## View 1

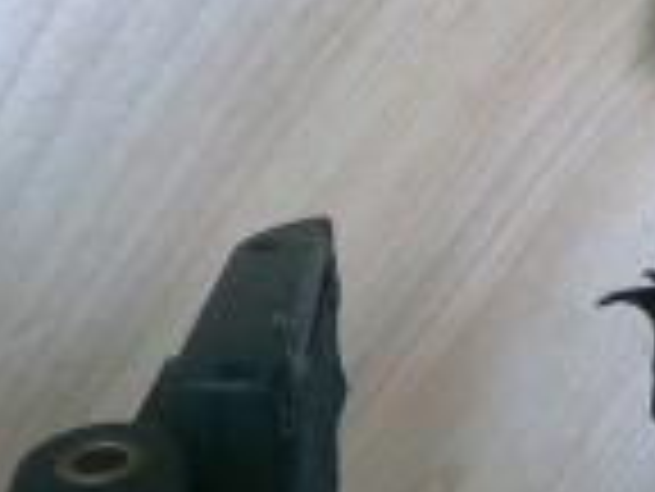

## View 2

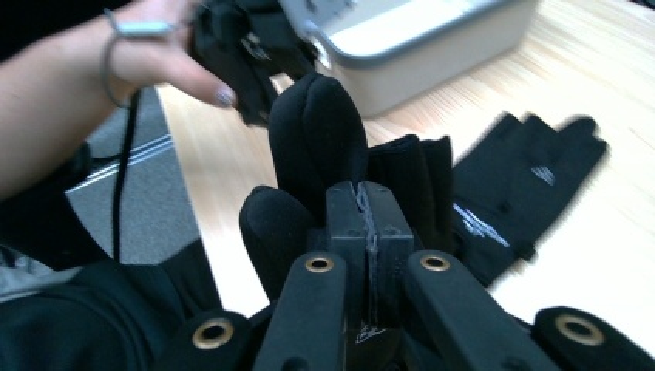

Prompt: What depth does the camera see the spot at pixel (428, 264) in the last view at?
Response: 7.2 cm

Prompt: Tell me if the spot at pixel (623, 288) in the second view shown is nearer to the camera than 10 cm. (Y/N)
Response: N

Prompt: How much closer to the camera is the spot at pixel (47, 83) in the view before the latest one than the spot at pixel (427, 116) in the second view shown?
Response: 21.4 cm

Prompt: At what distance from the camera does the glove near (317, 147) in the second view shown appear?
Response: 11.3 cm

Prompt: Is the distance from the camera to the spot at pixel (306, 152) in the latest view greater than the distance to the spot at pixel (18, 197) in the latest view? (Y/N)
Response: N

